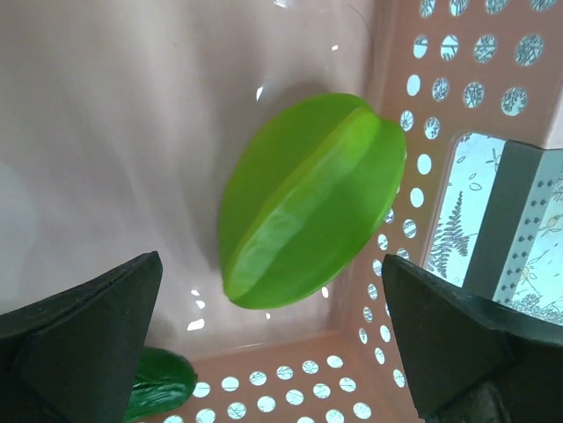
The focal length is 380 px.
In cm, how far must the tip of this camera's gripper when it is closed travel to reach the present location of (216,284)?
5.2

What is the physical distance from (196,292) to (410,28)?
0.15 meters

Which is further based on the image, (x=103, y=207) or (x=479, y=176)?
(x=479, y=176)

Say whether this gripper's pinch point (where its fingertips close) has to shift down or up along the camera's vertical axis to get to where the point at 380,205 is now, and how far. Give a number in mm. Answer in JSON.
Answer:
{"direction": "up", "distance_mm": 22}

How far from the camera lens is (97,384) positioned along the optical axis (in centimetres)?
9.7

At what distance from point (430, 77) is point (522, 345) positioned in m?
0.11

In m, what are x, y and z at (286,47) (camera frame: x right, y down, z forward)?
(0.002, -0.067, 0.155)

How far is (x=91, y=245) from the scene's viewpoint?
16.2 centimetres

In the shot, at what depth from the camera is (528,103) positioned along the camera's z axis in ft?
0.37

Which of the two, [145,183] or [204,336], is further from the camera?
[204,336]

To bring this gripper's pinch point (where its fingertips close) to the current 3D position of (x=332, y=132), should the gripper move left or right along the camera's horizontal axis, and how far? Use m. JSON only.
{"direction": "right", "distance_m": 0.022}

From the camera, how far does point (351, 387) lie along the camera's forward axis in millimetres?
196

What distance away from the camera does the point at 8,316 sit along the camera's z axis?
0.08m

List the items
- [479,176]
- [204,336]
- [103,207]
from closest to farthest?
[103,207], [204,336], [479,176]

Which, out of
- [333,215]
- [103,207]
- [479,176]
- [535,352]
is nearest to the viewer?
[535,352]

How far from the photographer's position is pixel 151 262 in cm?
14.0

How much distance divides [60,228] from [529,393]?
16.4 cm

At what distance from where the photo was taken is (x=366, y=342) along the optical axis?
0.676ft

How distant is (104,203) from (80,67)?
0.175 feet

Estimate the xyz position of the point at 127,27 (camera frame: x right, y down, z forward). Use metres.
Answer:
(-0.056, -0.066, 0.135)

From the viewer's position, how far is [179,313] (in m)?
0.19

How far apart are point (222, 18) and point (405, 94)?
8.0 centimetres

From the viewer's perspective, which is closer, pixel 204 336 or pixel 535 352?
pixel 535 352

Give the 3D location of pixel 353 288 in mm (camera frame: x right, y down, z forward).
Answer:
(40, 43, 213)

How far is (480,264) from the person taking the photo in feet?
0.45

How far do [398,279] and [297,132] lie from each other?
0.06 meters

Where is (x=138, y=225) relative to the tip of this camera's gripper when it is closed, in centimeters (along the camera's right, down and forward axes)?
(-5.8, -1.4, 1.6)
